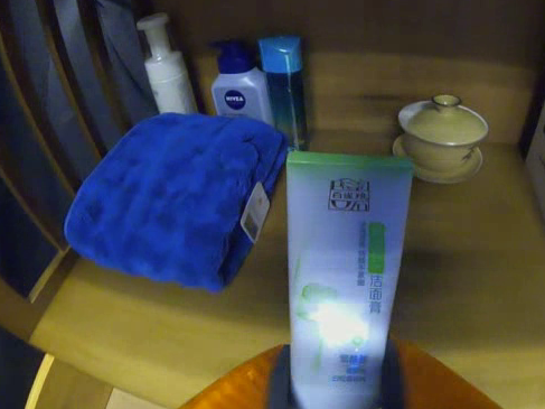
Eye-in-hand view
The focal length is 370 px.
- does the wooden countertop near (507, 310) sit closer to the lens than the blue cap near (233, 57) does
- yes
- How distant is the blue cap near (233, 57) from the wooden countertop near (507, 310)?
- about 35.3 centimetres
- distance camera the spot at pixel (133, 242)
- about 27.0 centimetres
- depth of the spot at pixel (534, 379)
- about 17.2 centimetres
